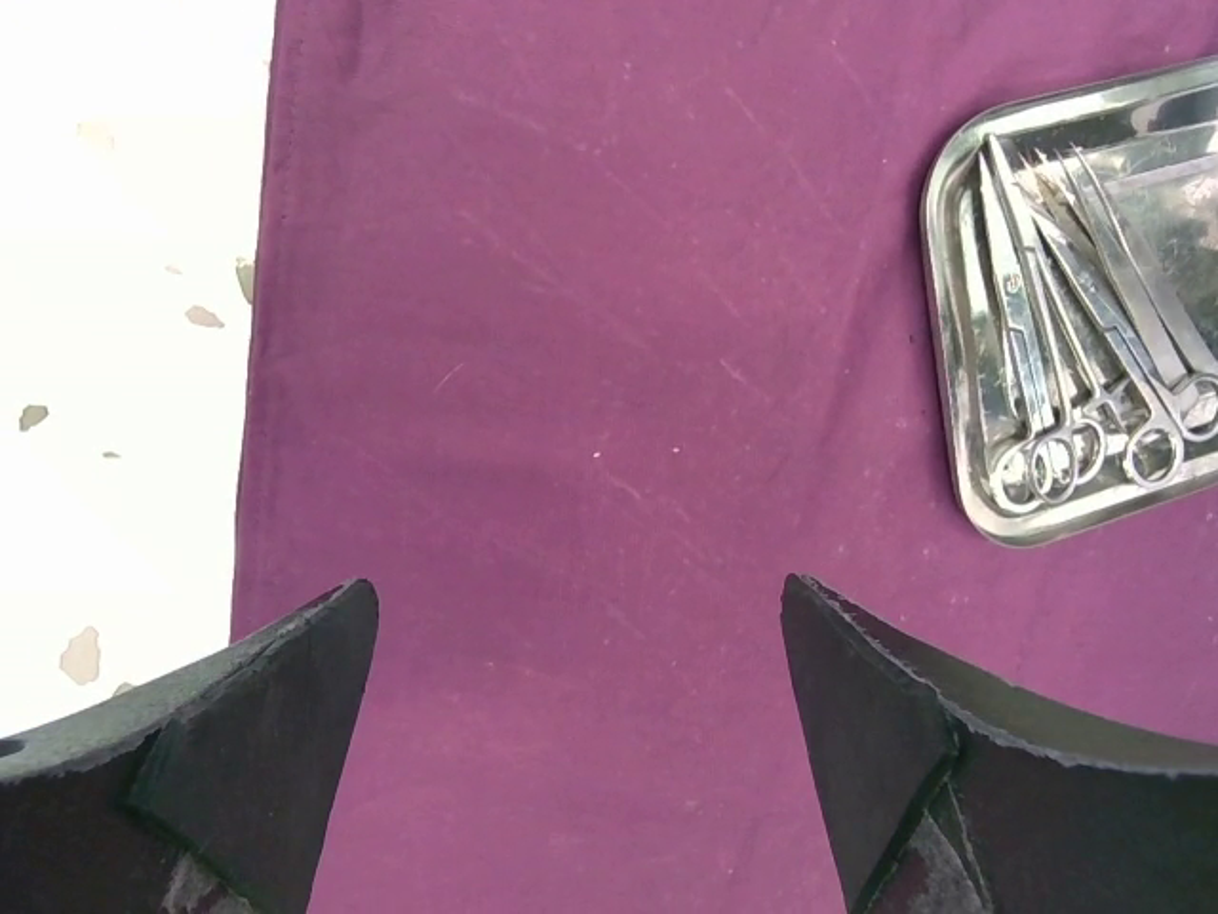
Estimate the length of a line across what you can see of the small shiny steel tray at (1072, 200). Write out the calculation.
True span: about 16.7 cm
Edge pixels: (1070, 92), (1070, 532)
Span in pixels = 532 - 92 = 440 px
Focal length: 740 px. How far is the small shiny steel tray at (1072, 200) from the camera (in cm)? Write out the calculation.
Distance from the camera = focal length * true span / span in pixels = 740 * 16.7 / 440 = 28.1 cm
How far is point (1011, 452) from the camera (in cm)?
28.8
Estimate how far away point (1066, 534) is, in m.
0.300
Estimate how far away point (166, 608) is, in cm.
23.9
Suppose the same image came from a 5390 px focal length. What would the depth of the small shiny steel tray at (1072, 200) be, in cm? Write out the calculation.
Distance from the camera = focal length * true span / span in pixels = 5390 * 16.7 / 440 = 204.6 cm
